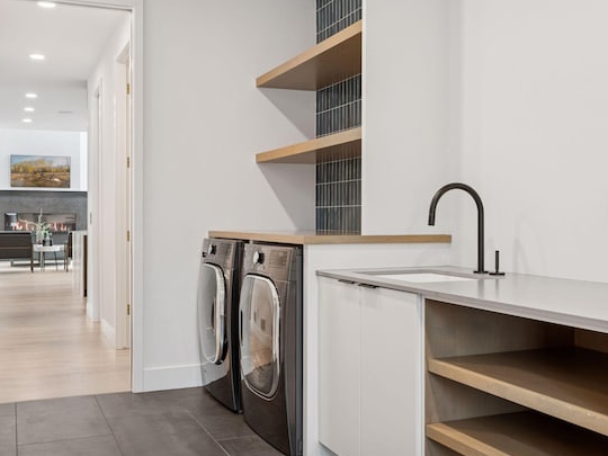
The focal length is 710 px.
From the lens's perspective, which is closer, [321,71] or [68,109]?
[321,71]

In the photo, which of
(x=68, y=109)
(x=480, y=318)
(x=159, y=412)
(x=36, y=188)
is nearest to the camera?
(x=480, y=318)

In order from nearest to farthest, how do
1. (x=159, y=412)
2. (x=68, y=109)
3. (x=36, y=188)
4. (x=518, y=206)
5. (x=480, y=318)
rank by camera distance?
(x=480, y=318), (x=518, y=206), (x=159, y=412), (x=68, y=109), (x=36, y=188)

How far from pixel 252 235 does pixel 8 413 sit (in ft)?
4.90

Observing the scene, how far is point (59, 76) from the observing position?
7430mm

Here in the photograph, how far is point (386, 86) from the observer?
3.01 metres

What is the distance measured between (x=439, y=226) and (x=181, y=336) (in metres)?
1.66

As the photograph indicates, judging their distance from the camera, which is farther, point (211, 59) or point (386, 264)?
point (211, 59)

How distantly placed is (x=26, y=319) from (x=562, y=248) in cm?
563

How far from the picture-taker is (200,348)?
386 cm

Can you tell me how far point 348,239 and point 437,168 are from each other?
59 centimetres

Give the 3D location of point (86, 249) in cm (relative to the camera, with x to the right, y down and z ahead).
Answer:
(-247, 24, 808)

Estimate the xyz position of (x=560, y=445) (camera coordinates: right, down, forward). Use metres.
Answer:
(0.69, 0.59, 1.90)

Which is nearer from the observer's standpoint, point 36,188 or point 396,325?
point 396,325

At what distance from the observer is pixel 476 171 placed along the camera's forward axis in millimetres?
2957

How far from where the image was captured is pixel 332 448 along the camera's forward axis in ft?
8.73

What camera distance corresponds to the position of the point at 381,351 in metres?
2.33

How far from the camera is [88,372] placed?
4.44 metres

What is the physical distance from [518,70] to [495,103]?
0.18 meters

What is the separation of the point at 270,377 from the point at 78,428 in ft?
3.16

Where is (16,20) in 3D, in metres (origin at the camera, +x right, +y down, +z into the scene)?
(-2.13, -1.53, 5.26)

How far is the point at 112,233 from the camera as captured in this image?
5.79 meters

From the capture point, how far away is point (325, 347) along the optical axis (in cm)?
274
